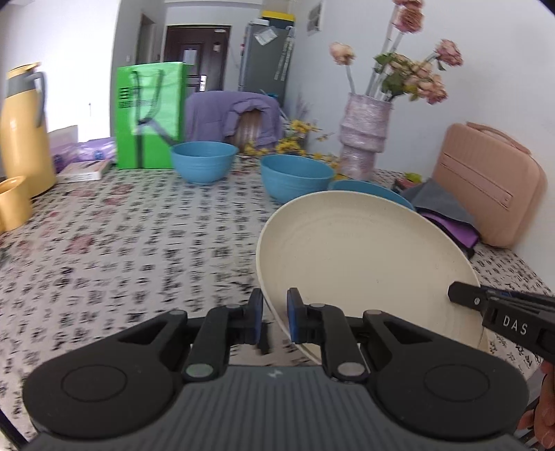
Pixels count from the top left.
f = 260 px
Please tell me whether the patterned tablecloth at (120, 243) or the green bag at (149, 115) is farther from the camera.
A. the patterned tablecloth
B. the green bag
B. the green bag
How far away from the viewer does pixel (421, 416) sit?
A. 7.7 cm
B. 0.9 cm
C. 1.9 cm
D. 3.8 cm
D. 3.8 cm
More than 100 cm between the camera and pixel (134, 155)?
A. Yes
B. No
B. No
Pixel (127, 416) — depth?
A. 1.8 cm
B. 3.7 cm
B. 3.7 cm
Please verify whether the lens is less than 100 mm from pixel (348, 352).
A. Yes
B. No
A. Yes
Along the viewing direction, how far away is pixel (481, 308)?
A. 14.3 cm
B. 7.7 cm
A. 14.3 cm
